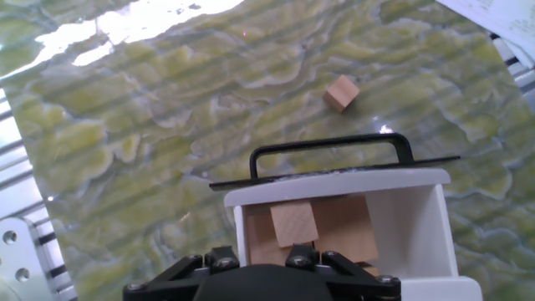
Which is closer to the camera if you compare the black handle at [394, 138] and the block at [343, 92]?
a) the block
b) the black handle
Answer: b) the black handle
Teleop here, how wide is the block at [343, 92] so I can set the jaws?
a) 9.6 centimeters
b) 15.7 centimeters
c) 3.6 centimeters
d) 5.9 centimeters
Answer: c) 3.6 centimeters
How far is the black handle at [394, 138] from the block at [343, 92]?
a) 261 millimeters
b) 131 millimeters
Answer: b) 131 millimeters
